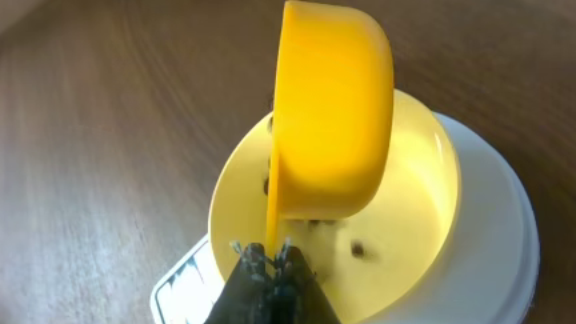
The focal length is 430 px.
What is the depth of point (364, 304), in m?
0.192
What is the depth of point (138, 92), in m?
0.477
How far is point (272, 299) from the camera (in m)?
0.072
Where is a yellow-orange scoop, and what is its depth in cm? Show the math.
Position in the image: (334, 60)
Edge pixels: (326, 218), (339, 7)
Size in pixels = sqrt((339 - 326)**2 + (218 - 7)**2) = 211 px
True size ~ 5.6 cm
Depth = focal length * true size / size in pixels = 430 * 5.6 / 211 = 11.4 cm
